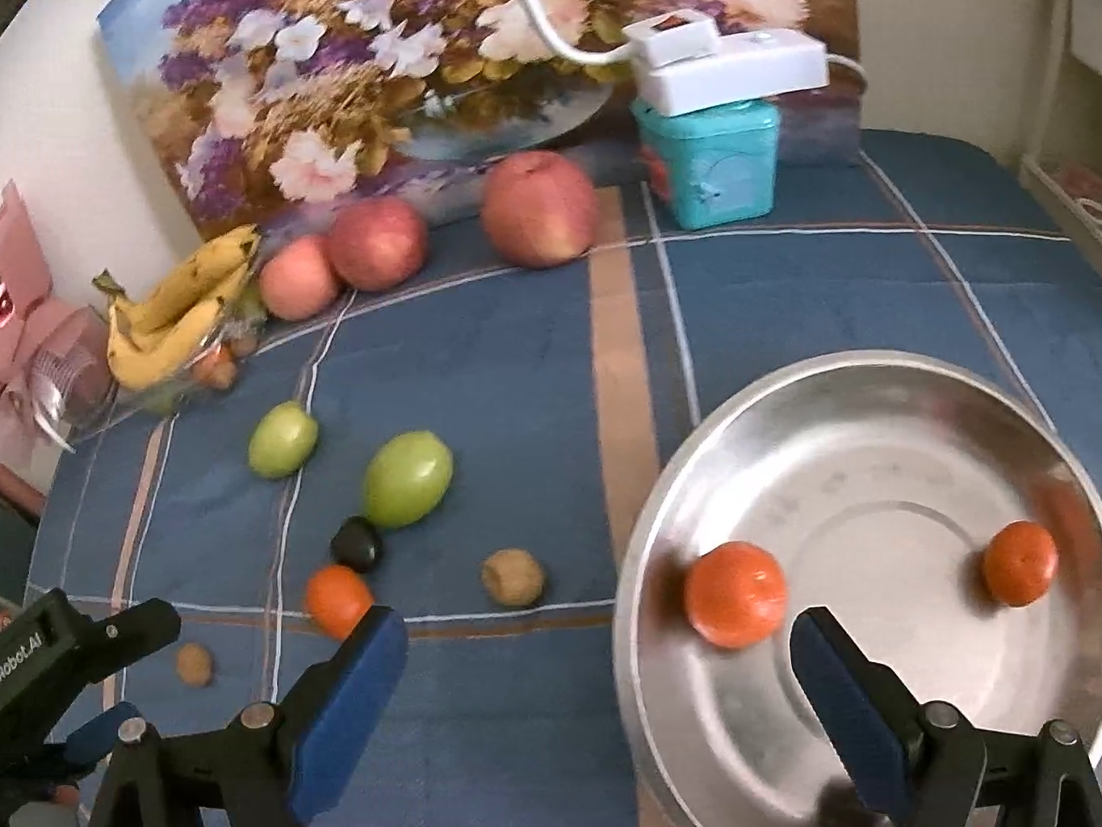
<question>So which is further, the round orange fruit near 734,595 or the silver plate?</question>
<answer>silver plate</answer>
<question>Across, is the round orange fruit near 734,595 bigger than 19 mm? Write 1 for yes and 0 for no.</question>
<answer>1</answer>
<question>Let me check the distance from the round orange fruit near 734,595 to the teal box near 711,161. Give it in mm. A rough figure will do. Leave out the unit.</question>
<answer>247</answer>
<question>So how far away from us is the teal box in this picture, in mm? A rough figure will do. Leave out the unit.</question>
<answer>252</answer>
